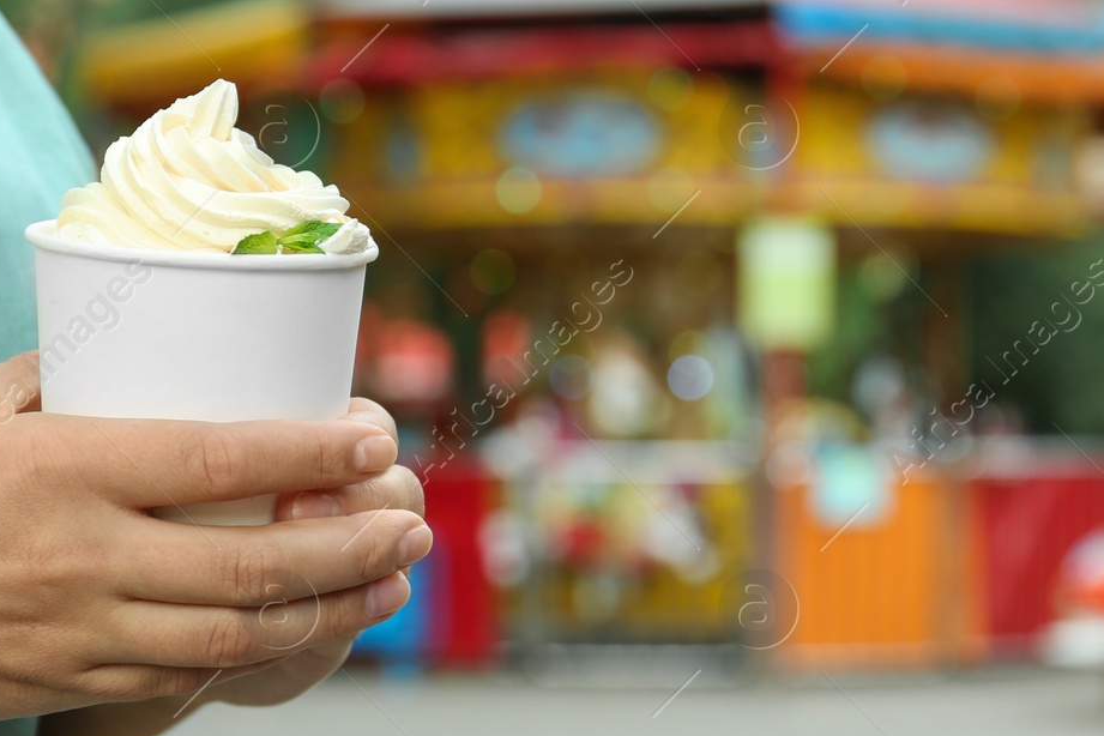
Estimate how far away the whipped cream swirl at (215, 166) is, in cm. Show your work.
Opposite edges: (55, 224), (368, 230)
Actual span ≈ 19.2 cm
Apparent span = √((368 - 55)² + (230 - 224)²) = 313 px
Focal length ≈ 1910 px
Distance from the camera = focal length × actual span / apparent span = 1910 × 19.2 / 313 = 117.2 cm
